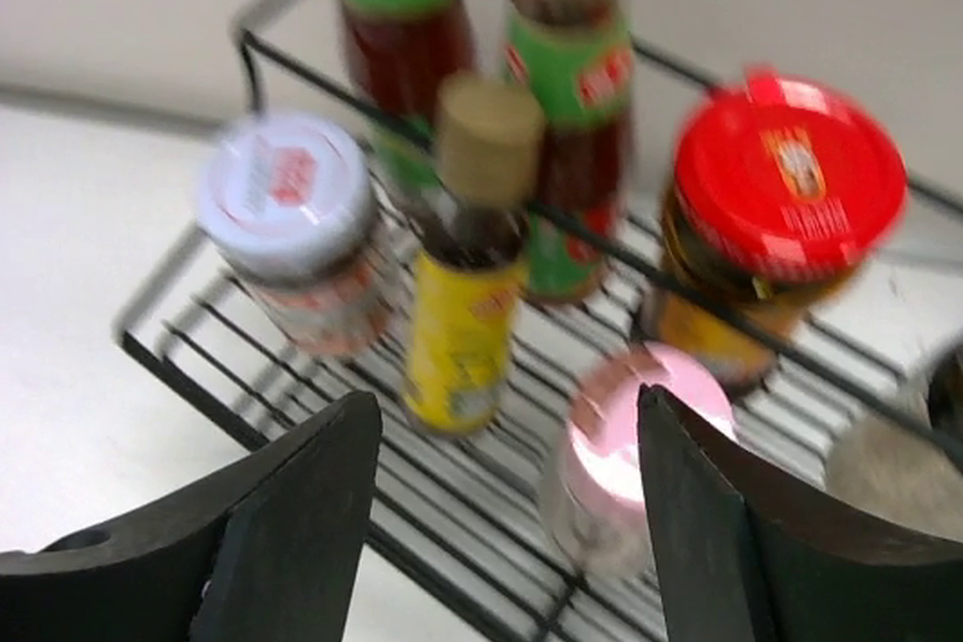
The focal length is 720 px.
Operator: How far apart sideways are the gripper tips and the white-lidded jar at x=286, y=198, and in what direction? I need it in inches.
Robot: Left by 3 in.
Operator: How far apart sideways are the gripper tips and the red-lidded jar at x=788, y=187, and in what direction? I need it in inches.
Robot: Right by 3 in.
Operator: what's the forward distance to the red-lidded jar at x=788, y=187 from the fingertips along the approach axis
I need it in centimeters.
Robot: 7 cm.
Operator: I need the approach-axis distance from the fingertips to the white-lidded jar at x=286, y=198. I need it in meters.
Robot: 0.11 m.
